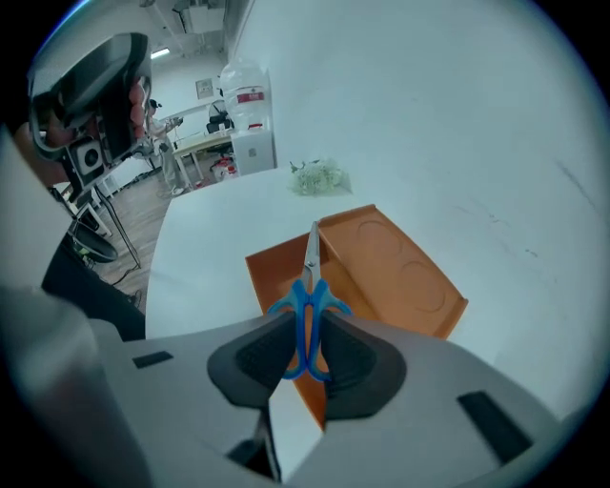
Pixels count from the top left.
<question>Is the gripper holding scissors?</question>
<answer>Yes, the gripper is holding a pair of scissors.</answer>
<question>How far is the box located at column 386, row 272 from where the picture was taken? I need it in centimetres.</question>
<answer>18.8 cm</answer>
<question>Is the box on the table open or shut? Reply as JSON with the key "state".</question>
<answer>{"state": "open"}</answer>
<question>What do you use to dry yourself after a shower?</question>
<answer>A towel</answer>
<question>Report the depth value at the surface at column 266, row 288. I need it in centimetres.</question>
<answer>22.5 cm</answer>
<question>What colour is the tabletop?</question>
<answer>The tabletop is white.</answer>
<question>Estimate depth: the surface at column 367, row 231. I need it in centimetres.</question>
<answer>23.3 cm</answer>
